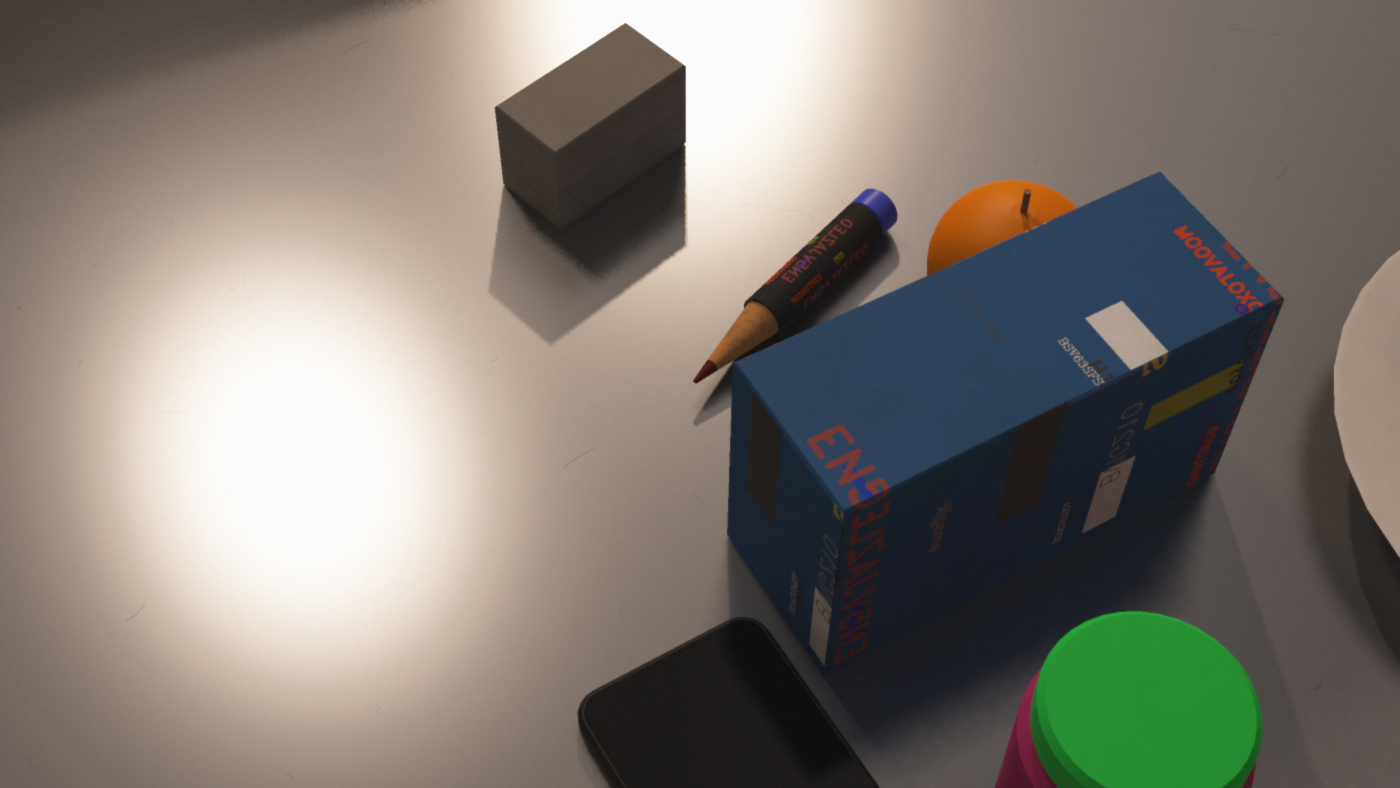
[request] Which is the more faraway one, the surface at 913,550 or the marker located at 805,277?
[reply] The marker located at 805,277
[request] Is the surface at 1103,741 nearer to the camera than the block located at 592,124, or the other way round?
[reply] The surface at 1103,741
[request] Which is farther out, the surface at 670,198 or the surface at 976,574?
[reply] The surface at 670,198
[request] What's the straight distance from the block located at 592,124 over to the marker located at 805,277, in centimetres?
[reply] 9.7cm
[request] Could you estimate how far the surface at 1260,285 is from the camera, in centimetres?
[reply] 57.4cm
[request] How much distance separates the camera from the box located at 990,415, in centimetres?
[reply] 54.4cm
